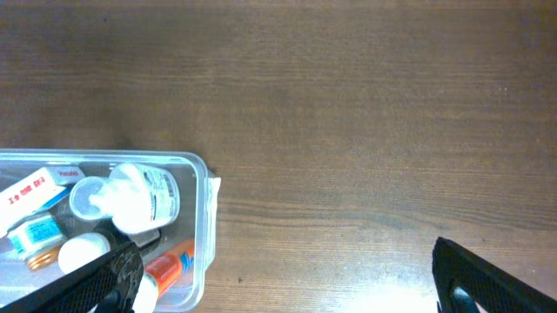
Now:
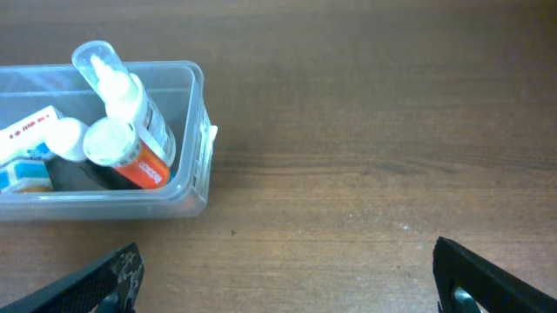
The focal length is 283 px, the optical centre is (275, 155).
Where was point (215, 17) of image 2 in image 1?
[208, 11]
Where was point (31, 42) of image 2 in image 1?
out of view
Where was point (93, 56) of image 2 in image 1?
[91, 198]
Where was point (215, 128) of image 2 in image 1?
[218, 180]
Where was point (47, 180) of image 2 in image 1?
[59, 236]
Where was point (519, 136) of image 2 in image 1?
[517, 192]
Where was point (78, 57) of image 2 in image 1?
[75, 199]
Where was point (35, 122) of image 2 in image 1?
[31, 186]
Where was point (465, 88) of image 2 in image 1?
[480, 131]
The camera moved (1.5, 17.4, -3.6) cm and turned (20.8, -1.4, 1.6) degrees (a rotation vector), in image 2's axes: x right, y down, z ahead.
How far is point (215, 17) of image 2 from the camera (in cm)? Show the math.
Match in image 1: (208, 11)
Lens distortion: small
With the camera's turn undone = (208, 11) rotated by (-20.8, 1.4, -1.6) degrees = (220, 126)
Shift in y = 126 − 17 = 109 px
Pixels from centre = 126 − 155 = -29 px
Depth = (focal length × move down − pixels from centre × move ahead) ÷ shift = (283 × 17.4 − (-29) × (-3.6)) ÷ 109 = (4924.2 − 104.4) ÷ 109 = 4819.8 ÷ 109 = 44.2 cm
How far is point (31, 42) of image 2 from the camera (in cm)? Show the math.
Match in image 1: out of view, so can't triangulate
Estimated depth ≈ 43.2 cm
